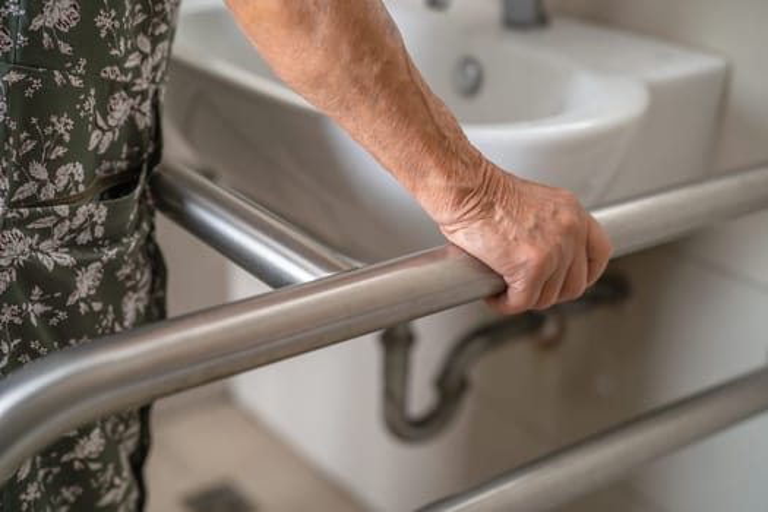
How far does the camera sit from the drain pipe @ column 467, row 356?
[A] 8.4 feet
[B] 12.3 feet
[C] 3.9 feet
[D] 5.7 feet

D

